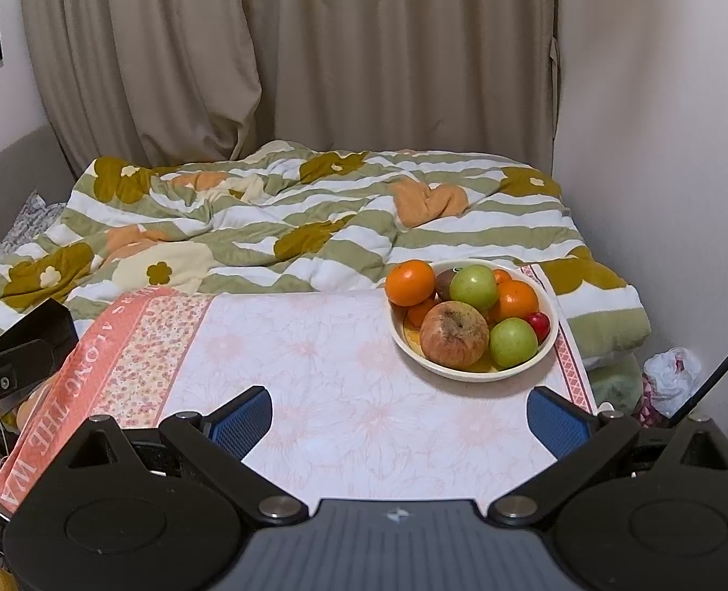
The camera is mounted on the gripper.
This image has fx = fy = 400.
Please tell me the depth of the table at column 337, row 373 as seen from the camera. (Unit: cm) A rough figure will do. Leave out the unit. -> 43
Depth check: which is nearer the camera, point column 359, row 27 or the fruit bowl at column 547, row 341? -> fruit bowl at column 547, row 341
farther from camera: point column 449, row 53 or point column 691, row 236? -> point column 449, row 53
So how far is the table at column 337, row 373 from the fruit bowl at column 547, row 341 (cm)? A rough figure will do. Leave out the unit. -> 23
